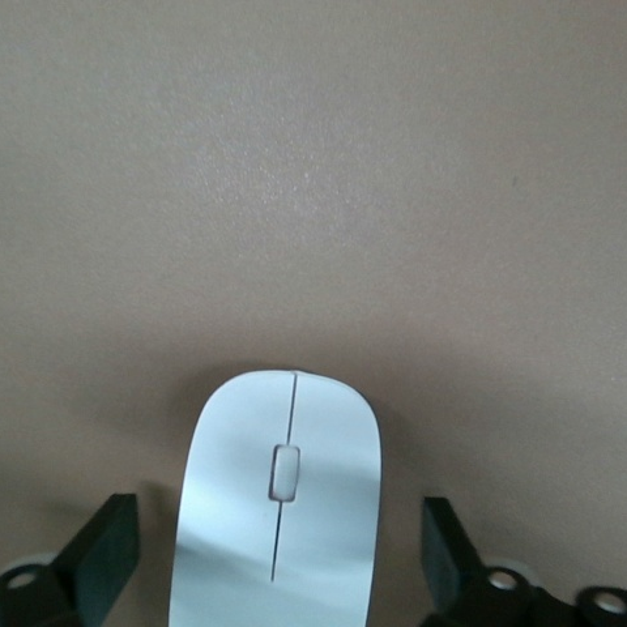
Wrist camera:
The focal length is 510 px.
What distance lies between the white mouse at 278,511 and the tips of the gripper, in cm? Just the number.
2.4
